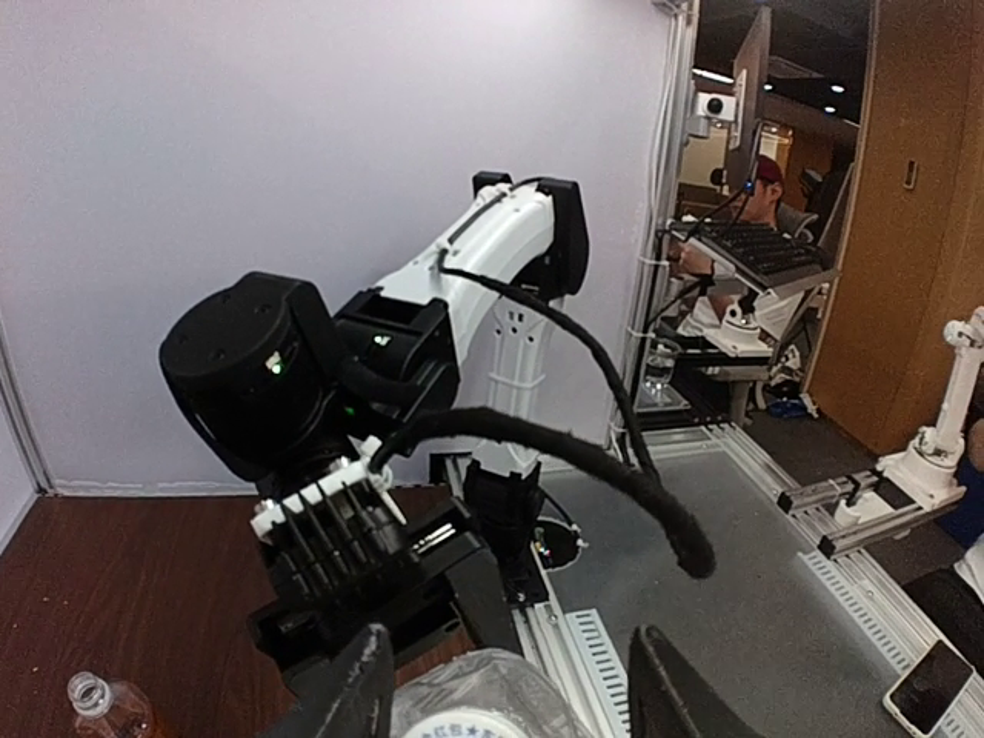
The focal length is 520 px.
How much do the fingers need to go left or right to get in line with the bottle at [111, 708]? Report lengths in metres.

0.271 m left, roughly.

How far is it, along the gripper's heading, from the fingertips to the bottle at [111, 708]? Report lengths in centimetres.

5.7 cm.

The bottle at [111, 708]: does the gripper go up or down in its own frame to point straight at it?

Move down.

